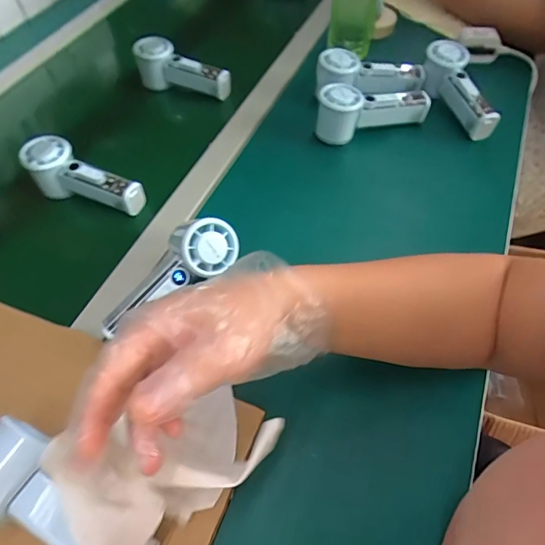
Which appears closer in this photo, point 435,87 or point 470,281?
point 470,281

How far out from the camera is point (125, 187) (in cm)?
49.5

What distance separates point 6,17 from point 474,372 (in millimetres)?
989

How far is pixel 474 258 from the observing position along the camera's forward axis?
13.59 inches

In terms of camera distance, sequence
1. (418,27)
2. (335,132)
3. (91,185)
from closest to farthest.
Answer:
1. (91,185)
2. (335,132)
3. (418,27)

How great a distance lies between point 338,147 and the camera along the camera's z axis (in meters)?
0.57

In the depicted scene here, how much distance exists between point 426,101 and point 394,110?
1.70 inches

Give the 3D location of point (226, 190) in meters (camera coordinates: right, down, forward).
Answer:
(-0.072, -0.128, 0.657)

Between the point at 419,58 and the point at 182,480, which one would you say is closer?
the point at 182,480

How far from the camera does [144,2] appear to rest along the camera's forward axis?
3.128 feet

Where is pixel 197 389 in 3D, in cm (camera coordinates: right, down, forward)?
(-3.8, 5.9, 21.0)

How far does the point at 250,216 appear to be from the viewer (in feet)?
2.29

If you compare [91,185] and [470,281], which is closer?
[470,281]

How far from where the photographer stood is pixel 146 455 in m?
0.24

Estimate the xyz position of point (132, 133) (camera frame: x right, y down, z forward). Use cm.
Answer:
(-44.8, -44.3, 132.8)

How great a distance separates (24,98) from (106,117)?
379mm

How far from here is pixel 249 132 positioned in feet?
1.91

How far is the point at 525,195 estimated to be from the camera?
822 millimetres

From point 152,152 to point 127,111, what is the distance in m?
0.16

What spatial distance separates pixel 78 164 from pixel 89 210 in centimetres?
6.0

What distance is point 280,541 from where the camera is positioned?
0.35 metres

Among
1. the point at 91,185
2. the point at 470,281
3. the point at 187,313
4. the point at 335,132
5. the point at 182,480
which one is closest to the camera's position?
the point at 187,313

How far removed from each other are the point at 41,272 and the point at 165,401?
0.45 m
